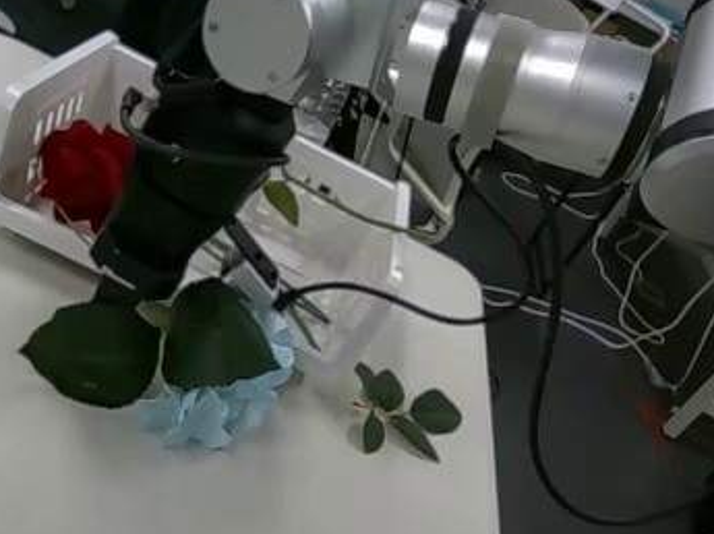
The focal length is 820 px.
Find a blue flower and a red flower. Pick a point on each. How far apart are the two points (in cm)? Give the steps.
Blue flower: at (218, 402), depth ~ 60.1 cm
Red flower: at (85, 170), depth ~ 70.0 cm
Difference across the image ~ 23.0 cm
Depth difference = 70.0 - 60.1 = 9.9 cm
Straight-line distance = sqrt(difference across the image**2 + depth difference**2) = sqrt(23.0**2 + 9.9**2) = 25.0 cm
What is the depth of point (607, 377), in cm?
279.1
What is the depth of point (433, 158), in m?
1.89
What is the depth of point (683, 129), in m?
0.40
